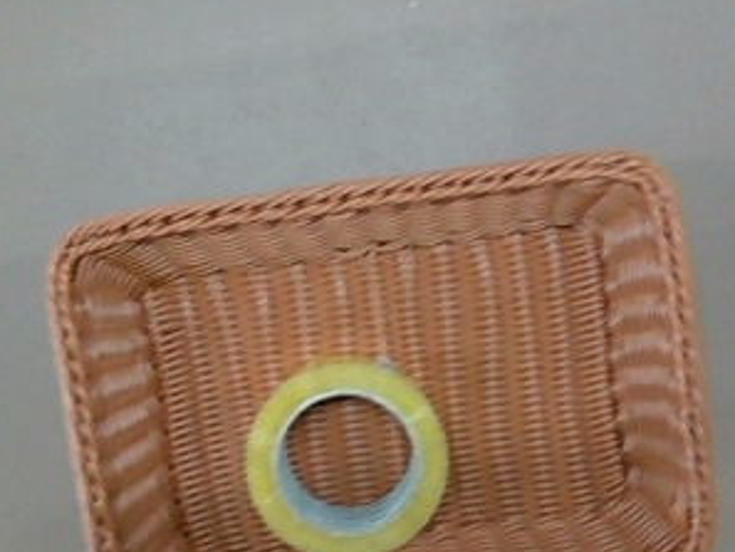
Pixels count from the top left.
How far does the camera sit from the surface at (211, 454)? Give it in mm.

approximately 583 mm

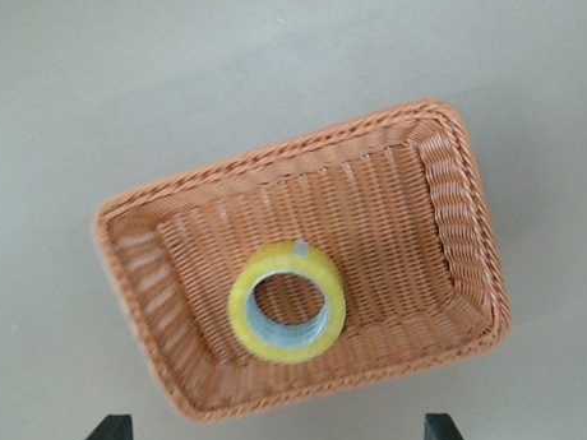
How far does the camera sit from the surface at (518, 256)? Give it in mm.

approximately 498 mm

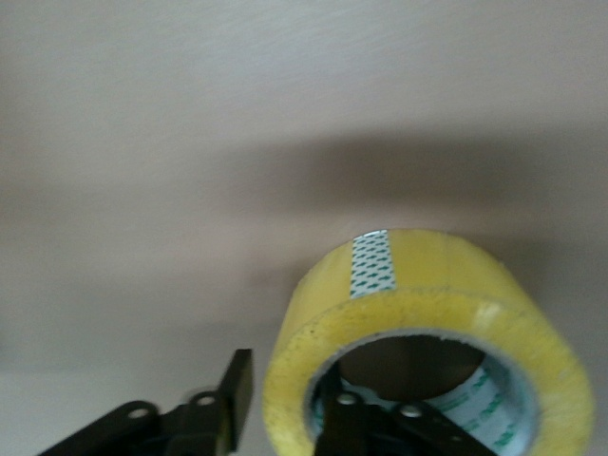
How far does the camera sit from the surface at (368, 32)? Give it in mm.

approximately 128 mm

